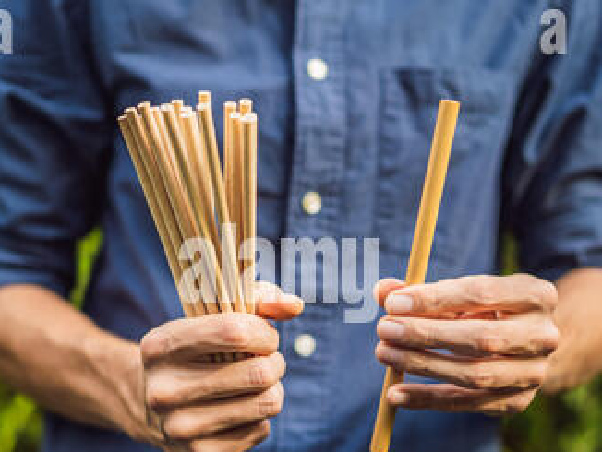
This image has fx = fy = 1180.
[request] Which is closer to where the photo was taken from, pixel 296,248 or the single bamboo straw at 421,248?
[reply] single bamboo straw at 421,248
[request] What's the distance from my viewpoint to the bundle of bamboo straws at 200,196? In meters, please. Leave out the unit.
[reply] 0.621
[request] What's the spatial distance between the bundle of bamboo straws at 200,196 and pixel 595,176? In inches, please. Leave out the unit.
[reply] 15.2
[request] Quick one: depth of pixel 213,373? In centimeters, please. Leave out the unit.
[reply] 64.1
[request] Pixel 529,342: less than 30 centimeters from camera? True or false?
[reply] False
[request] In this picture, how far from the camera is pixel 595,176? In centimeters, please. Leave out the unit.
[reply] 88.6
